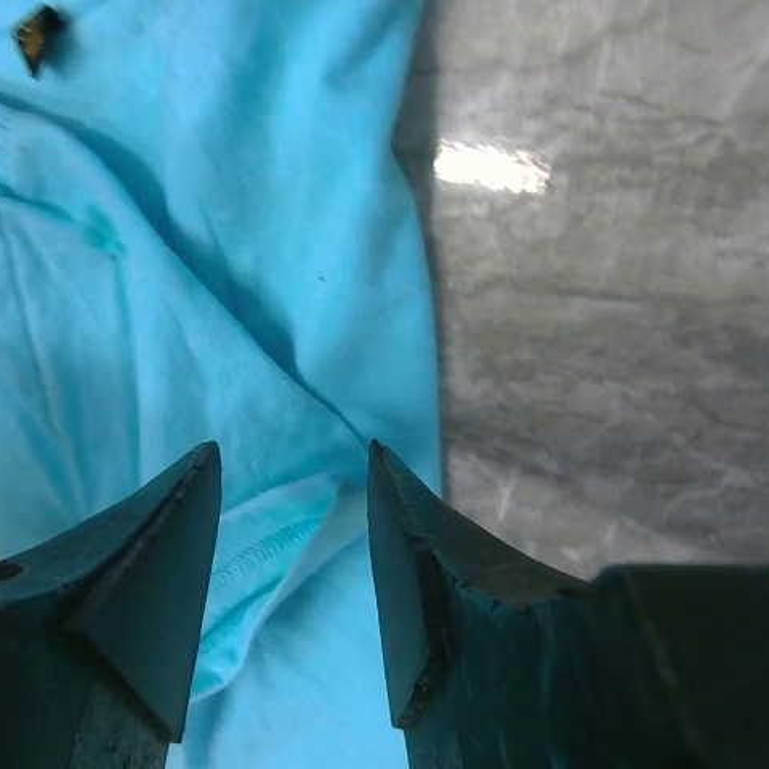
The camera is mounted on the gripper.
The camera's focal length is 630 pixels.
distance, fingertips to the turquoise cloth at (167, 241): 71 millimetres.
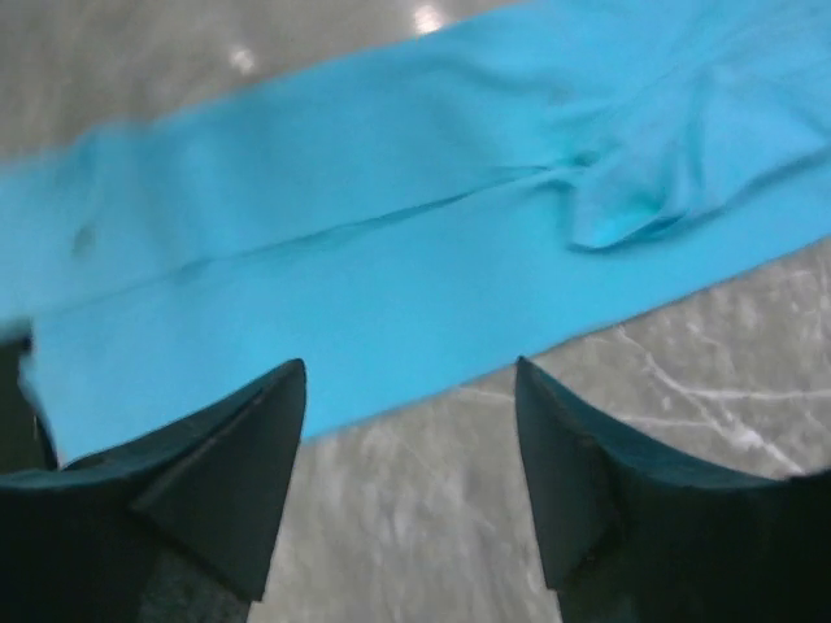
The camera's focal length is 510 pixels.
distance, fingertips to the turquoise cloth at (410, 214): 182 millimetres.
